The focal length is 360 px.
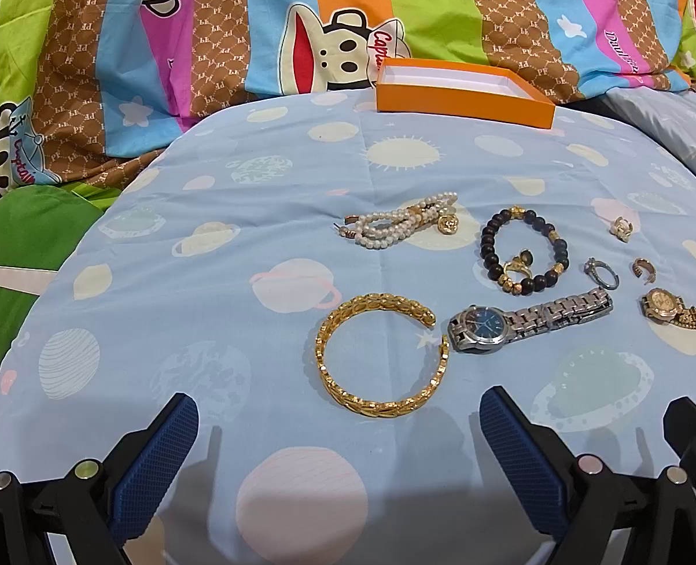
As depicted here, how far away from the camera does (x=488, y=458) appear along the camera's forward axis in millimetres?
113

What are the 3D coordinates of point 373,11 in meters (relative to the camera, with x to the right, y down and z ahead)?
(0.045, -0.437, 0.450)

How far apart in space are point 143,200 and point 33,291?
9.82 inches

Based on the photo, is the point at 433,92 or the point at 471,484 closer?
the point at 471,484

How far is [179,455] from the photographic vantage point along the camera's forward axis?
0.092 meters

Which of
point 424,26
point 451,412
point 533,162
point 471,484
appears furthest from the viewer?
point 424,26

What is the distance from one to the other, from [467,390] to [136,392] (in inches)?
5.85

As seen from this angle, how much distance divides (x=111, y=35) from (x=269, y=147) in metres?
0.387

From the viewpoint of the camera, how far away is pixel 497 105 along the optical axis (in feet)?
1.076

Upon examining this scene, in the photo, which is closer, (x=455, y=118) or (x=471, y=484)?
(x=471, y=484)

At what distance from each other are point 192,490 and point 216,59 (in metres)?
0.616

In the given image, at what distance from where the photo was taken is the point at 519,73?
0.454 meters

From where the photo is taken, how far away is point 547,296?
0.539 ft

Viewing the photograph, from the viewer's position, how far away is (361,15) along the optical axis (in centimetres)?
45.3

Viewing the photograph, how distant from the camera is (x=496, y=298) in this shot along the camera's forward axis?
0.167m

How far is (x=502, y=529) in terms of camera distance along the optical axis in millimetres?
94

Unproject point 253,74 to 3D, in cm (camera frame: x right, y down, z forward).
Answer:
(-14.8, -33.3, 48.3)

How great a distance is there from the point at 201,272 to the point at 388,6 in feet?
1.739

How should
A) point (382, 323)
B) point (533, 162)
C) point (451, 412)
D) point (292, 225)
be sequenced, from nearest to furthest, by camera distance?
point (451, 412), point (382, 323), point (292, 225), point (533, 162)

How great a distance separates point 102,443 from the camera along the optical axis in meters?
0.121

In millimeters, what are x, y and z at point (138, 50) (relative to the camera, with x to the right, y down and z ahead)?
(-351, -399, 432)

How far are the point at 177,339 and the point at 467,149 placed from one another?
0.884ft

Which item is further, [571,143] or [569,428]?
[571,143]
